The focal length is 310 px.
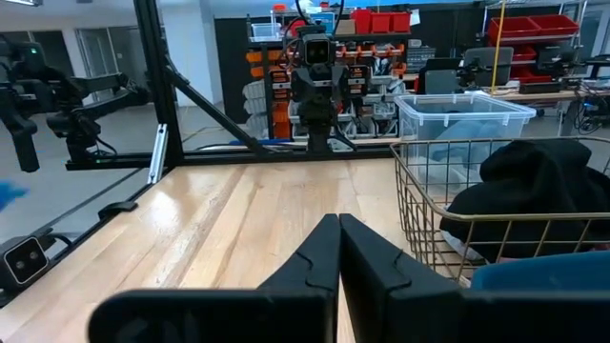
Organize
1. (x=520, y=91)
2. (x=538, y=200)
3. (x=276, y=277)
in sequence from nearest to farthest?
(x=276, y=277) → (x=538, y=200) → (x=520, y=91)

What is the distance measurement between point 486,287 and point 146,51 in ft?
2.48

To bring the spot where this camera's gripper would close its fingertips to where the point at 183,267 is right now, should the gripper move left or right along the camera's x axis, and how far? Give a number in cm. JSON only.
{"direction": "left", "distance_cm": 16.6}

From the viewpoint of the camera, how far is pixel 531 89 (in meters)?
2.26

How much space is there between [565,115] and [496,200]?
9.855 ft

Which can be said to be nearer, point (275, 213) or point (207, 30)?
point (275, 213)

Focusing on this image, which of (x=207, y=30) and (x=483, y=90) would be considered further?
(x=207, y=30)

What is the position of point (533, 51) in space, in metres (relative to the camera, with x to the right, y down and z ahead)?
(3.215, -1.722, 4.331)

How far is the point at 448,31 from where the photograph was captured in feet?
15.11

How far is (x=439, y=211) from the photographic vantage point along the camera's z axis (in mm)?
243

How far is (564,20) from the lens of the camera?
4.22 meters

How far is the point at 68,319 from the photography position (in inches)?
12.34

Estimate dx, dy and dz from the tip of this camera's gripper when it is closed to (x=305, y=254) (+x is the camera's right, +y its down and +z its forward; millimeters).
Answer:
(-11, 1, -37)

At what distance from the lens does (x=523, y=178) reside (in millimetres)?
311

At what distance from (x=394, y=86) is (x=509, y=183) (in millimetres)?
2098

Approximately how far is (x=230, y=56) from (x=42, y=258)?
3916 millimetres

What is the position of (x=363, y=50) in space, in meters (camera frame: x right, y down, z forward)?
(0.412, -0.891, 2.224)

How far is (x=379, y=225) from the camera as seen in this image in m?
0.46

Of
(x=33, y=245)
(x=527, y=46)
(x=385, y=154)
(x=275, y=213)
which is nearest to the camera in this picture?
(x=33, y=245)

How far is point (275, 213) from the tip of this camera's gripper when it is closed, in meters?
0.41

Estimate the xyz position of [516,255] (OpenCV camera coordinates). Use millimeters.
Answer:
(191, 75, 278)

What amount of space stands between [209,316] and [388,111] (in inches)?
94.84

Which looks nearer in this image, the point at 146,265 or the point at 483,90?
the point at 146,265

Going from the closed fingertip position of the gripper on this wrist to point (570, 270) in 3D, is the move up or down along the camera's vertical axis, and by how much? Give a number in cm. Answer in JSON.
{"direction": "down", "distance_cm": 3.3}

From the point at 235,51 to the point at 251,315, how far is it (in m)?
4.23

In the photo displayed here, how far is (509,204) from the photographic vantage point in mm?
291

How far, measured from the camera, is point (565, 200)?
0.903ft
